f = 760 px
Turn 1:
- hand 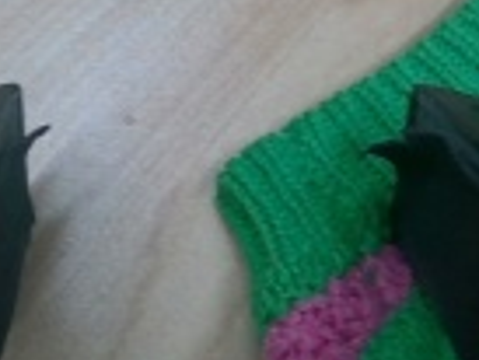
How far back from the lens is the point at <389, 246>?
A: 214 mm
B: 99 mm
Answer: B
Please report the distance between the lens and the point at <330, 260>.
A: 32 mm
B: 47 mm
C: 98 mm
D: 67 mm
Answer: C
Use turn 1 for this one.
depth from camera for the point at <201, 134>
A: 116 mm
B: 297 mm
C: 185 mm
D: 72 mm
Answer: A
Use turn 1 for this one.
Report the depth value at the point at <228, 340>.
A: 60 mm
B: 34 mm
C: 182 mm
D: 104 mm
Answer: D
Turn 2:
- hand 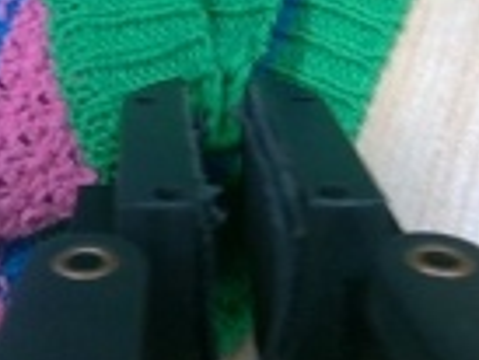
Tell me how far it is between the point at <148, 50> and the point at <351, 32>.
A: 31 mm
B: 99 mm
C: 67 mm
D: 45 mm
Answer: A
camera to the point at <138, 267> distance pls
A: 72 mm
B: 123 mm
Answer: A
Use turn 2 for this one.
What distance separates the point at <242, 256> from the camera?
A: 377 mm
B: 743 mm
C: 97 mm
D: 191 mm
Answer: C
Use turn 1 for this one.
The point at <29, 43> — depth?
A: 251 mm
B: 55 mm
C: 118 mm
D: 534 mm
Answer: C
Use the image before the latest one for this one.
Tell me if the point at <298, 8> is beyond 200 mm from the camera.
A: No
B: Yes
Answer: A
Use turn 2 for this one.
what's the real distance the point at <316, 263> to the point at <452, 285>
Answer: 13 mm
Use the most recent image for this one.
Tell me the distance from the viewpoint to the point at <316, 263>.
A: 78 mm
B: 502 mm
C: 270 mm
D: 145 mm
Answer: A
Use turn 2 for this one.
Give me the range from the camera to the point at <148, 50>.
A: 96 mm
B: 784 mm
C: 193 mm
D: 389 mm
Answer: A
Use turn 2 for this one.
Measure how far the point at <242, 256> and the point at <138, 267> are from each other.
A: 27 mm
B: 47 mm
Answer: A
